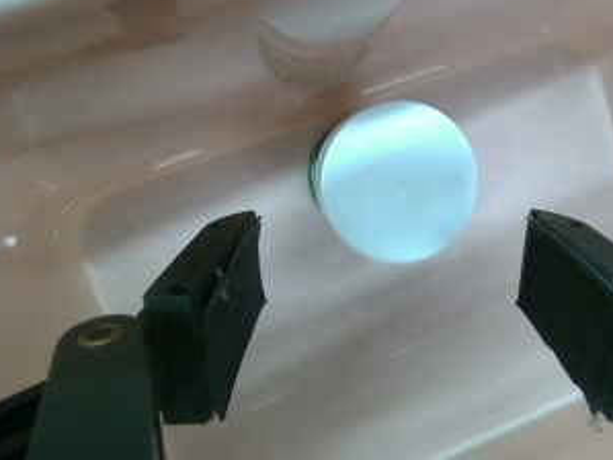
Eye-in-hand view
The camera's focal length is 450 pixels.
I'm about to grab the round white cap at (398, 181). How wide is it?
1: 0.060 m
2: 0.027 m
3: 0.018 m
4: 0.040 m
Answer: 4: 0.040 m
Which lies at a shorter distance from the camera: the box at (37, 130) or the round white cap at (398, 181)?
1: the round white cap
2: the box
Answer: 1: the round white cap
